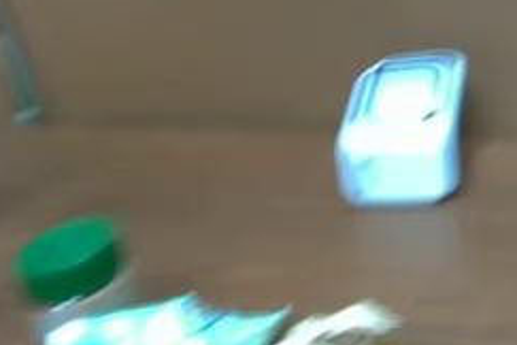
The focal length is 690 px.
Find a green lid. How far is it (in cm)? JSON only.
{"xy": [69, 258], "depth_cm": 41.9}
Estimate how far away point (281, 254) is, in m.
0.539
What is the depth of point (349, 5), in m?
0.701
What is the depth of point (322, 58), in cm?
74.5
